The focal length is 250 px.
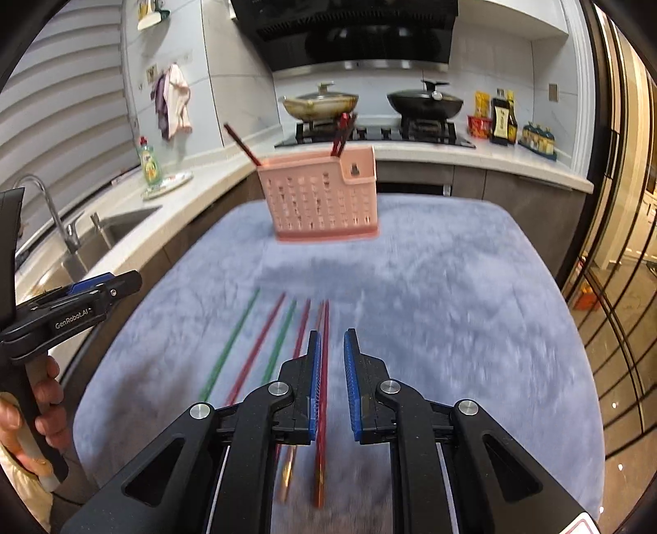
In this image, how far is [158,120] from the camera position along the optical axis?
0.702m

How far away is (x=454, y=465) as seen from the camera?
0.054 meters

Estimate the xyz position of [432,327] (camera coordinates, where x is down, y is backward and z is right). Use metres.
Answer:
(0.058, -0.269, 0.116)

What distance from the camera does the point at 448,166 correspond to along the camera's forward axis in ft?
2.336

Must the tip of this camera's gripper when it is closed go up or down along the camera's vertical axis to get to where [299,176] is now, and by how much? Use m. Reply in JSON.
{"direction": "up", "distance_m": 0.187}

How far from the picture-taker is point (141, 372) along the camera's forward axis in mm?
257

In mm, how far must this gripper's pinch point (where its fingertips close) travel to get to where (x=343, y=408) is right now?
121

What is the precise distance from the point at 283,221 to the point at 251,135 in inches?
32.46

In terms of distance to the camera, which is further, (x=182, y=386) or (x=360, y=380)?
(x=182, y=386)

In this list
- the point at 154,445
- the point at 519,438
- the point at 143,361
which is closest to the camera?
the point at 154,445

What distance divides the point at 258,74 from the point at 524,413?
4.774 feet

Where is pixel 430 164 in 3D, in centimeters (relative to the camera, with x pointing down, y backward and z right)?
(-36.3, -72.3, 32.5)

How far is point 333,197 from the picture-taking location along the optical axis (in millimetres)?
382

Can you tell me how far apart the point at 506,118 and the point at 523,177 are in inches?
13.79

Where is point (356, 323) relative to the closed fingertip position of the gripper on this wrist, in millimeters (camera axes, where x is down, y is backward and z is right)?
(18, -163, 30)

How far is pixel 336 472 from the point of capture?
0.167m

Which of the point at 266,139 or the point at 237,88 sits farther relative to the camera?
the point at 266,139

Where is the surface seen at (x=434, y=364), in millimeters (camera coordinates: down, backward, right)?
(89, -233, 106)

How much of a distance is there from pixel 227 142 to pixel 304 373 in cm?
99.7

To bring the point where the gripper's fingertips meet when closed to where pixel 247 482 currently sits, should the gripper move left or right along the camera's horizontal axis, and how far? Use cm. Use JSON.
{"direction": "left", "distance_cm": 2.0}

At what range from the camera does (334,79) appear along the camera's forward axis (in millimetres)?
1027

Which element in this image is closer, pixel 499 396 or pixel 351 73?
pixel 499 396

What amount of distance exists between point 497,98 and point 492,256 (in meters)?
0.913

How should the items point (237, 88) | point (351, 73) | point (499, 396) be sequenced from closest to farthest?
point (499, 396), point (237, 88), point (351, 73)

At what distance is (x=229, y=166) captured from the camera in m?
0.758

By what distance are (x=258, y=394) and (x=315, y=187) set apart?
34.8 cm

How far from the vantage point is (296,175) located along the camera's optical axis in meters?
0.362
